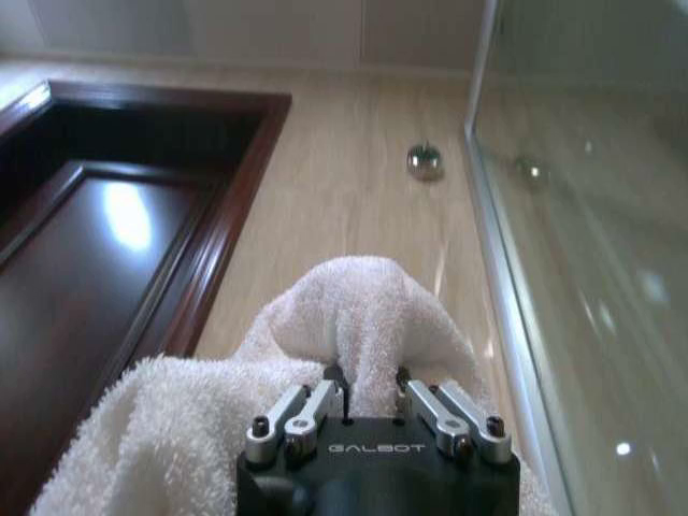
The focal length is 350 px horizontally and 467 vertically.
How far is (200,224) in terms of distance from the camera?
912 millimetres

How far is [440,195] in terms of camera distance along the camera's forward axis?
82.1 centimetres

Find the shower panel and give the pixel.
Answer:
[586, 258]

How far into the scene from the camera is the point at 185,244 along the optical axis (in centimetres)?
86.4

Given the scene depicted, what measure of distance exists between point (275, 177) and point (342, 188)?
6.62 inches

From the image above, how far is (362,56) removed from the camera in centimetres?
125.0

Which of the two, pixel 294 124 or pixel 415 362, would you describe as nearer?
pixel 415 362

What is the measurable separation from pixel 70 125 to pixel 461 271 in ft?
4.005

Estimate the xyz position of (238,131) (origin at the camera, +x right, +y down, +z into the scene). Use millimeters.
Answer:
(-332, -300, 1058)

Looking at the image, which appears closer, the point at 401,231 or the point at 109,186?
the point at 401,231

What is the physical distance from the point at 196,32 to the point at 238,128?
1.358ft

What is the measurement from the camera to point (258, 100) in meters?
1.071

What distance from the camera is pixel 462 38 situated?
3.856 feet

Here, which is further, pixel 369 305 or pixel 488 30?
pixel 488 30

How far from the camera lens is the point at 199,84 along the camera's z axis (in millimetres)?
1192

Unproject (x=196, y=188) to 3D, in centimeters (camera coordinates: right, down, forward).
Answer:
(-44.2, -16.4, 101.7)

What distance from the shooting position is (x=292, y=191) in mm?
830

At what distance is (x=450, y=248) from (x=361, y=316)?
1.796 feet
